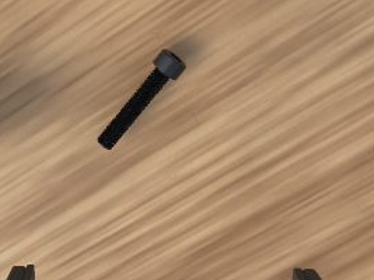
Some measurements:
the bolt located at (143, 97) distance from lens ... 22.9 centimetres
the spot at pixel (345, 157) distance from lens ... 26.3 centimetres
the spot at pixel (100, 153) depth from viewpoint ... 24.8 centimetres
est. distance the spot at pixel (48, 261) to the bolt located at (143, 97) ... 9.9 centimetres
